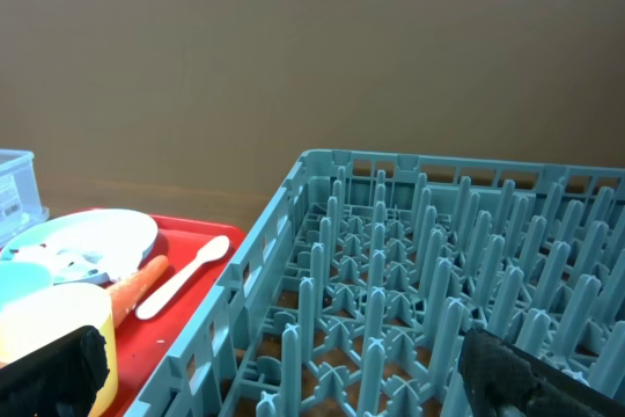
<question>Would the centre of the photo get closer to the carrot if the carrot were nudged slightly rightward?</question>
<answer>Yes.</answer>
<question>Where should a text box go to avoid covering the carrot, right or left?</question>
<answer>Right.</answer>
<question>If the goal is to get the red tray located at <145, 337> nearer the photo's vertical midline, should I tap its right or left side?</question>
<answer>Left.</answer>
